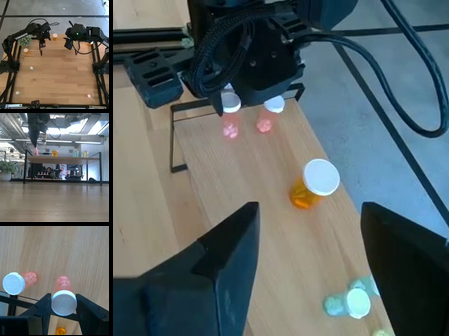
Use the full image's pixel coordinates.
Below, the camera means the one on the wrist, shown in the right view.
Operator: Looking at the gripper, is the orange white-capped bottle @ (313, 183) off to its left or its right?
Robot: Right
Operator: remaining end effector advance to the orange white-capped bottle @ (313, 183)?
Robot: Roughly 21.9 centimeters
